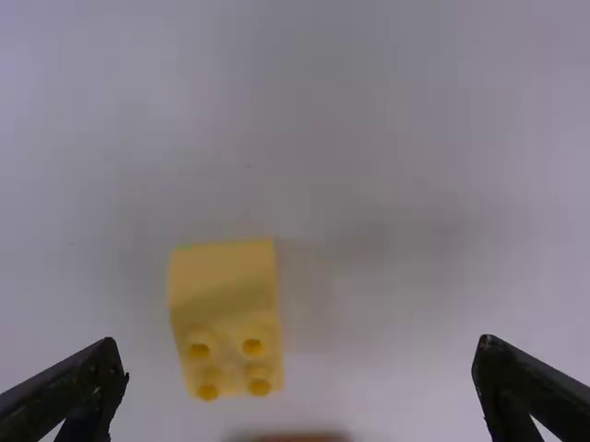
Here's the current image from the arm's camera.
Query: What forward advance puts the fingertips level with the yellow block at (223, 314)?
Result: Approximately 0.3 inches.
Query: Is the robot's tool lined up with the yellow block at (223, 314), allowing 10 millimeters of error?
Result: No.
